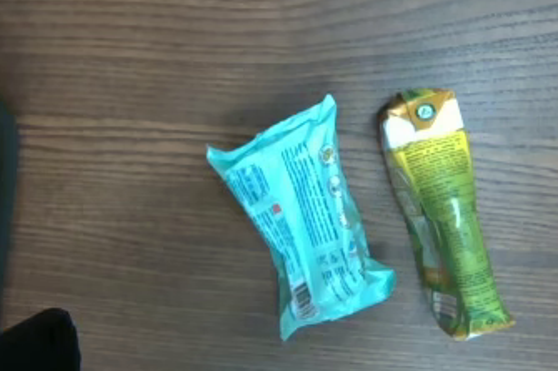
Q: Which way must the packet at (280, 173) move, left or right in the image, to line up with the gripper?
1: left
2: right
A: 2
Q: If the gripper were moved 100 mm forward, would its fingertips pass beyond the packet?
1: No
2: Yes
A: 1
